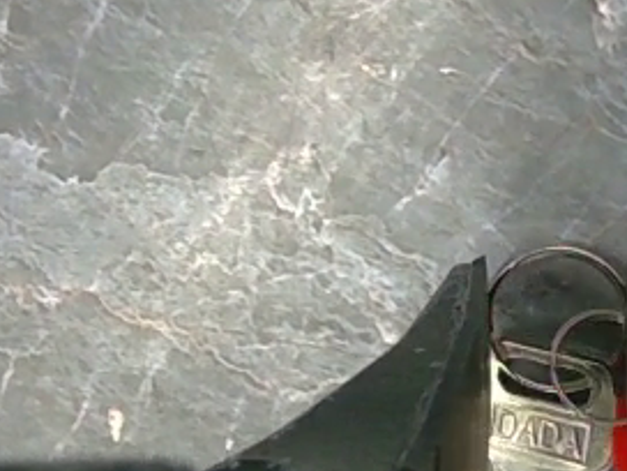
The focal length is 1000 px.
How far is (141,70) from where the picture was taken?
0.575 ft

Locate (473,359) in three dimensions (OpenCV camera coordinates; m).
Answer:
(0.017, 0.013, 0.106)

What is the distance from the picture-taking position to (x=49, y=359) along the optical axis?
187 millimetres

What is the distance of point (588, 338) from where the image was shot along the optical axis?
5.95 inches

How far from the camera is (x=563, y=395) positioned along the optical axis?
15.2 centimetres

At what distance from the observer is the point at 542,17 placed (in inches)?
5.87

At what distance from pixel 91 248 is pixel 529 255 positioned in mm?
75

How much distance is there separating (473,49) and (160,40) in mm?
53

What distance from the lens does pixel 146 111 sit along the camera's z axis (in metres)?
0.176

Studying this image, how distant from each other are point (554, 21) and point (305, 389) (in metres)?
0.072

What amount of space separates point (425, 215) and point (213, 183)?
0.036 m

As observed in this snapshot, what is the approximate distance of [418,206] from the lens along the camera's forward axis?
160 mm

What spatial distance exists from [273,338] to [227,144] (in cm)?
3.3

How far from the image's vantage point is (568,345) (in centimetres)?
15.2

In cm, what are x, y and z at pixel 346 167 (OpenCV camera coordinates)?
(0.6, -1.1, 16.3)

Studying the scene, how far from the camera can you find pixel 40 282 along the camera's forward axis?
0.186 metres

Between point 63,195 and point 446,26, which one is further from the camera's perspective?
point 63,195

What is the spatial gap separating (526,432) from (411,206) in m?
0.040

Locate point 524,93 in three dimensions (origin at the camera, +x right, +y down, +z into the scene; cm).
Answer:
(3.2, -2.2, 15.1)
